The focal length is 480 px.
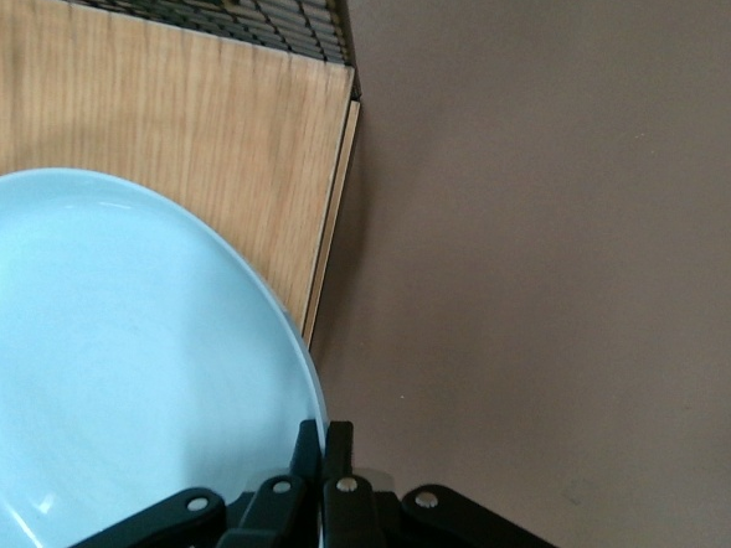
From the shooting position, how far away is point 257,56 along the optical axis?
0.17 meters

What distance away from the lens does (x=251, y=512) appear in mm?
106

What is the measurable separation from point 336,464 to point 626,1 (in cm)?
33.9

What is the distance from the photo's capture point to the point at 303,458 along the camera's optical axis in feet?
0.44

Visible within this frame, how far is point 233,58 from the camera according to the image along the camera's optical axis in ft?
0.55

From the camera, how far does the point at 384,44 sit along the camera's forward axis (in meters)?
0.32

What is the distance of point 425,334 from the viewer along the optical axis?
0.38m

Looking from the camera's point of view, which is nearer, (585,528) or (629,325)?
(629,325)

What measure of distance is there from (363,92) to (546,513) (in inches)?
15.23

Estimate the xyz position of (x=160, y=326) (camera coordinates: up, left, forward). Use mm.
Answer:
(-17, 64, 150)

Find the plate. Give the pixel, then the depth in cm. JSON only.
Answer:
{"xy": [108, 370], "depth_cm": 15.6}

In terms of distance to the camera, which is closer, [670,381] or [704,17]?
[704,17]

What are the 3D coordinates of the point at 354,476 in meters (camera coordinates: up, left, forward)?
(-0.051, 0.003, 0.121)

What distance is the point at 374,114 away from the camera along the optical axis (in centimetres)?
33.0

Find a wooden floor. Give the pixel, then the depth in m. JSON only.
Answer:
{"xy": [195, 135], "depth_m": 0.174}

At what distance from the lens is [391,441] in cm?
40.5

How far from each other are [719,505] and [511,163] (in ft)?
1.17

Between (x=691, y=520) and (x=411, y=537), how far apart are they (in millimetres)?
450
